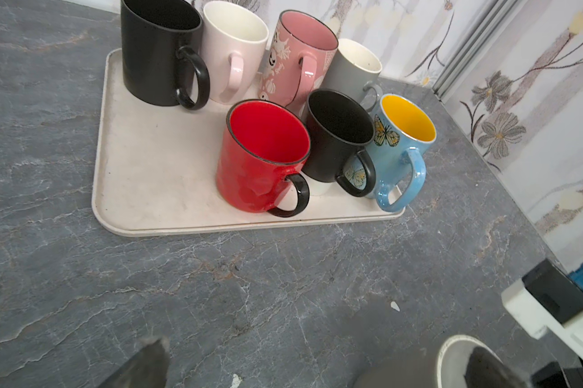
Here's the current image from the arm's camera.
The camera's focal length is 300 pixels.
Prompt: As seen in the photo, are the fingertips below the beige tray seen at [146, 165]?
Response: Yes.

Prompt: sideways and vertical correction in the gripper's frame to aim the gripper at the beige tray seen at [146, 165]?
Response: 178 mm to the left and 35 mm down.

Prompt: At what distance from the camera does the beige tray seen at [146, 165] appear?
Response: 320 mm.

